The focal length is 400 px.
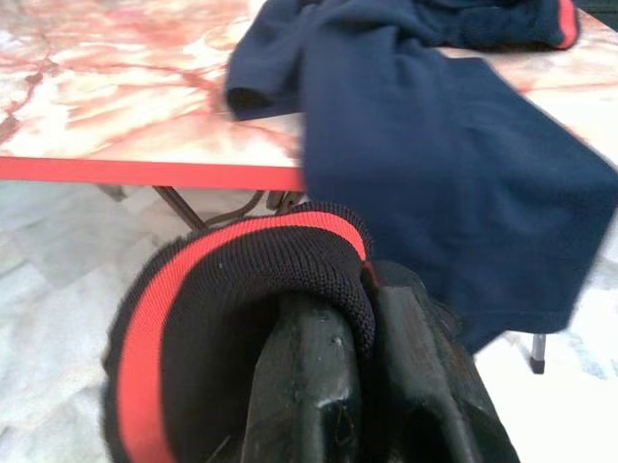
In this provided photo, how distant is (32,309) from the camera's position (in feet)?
3.30

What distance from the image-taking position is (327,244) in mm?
78

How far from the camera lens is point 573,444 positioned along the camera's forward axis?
2.571 feet

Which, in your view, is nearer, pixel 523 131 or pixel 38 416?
pixel 523 131

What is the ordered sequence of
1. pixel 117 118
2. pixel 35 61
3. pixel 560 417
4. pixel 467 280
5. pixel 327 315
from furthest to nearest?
pixel 560 417 > pixel 35 61 > pixel 117 118 > pixel 467 280 > pixel 327 315

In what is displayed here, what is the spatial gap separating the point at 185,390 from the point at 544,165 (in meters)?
0.20

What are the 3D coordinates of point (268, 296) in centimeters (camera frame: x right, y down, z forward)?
(-0.7, 1.2, 7.1)

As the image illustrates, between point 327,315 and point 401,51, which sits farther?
point 401,51

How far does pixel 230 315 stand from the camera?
0.07m

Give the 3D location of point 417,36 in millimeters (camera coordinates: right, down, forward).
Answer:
(82, -148, 297)

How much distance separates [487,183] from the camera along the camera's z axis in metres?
0.19

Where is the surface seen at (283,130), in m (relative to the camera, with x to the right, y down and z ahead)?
(-0.016, -0.063, 0.245)

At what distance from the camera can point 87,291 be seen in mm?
1045

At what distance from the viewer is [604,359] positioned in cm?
90.4

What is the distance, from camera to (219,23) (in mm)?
412

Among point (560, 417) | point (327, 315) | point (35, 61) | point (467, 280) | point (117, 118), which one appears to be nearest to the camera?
point (327, 315)

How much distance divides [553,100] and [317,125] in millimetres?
172

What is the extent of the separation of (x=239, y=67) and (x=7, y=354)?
101.8cm

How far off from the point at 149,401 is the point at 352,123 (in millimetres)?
171

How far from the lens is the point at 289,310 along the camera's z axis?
0.07 meters

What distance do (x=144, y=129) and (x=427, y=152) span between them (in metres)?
0.18

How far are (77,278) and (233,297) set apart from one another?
46.65 inches
